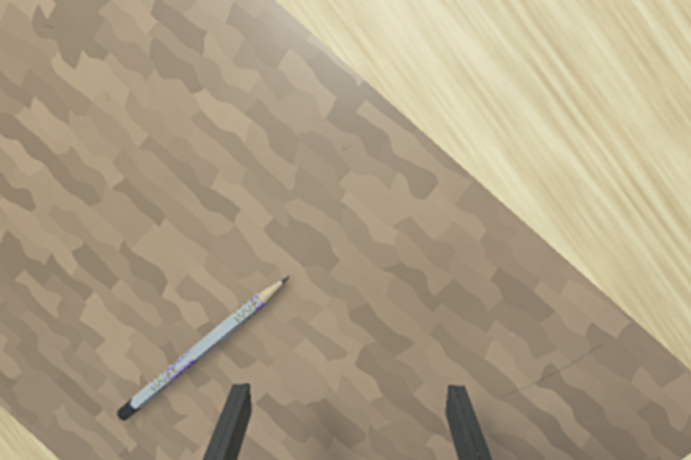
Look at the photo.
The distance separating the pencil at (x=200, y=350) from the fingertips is 9.8 cm.
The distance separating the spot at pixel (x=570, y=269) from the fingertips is 10.6 cm.
